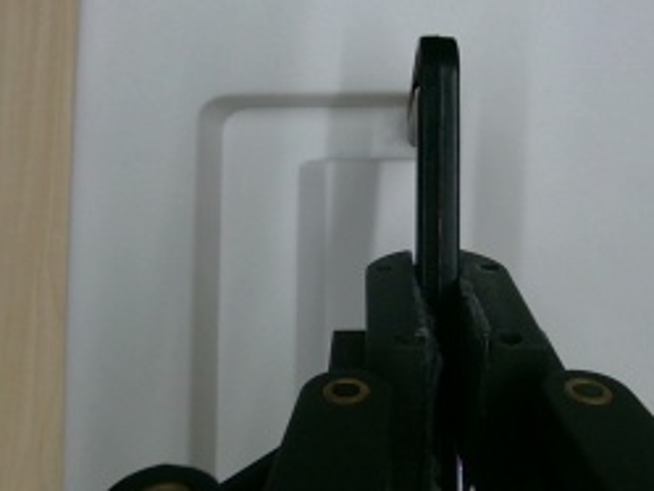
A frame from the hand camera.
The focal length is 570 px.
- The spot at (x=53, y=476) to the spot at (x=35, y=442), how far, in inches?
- 0.8 inches.
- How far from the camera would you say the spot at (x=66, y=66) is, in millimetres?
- 337 millimetres.
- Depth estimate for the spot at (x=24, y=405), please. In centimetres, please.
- 32.0 centimetres.
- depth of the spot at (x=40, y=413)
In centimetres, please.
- 31.9 centimetres.
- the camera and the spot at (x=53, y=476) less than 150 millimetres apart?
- No.
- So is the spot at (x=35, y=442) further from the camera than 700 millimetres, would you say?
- No.
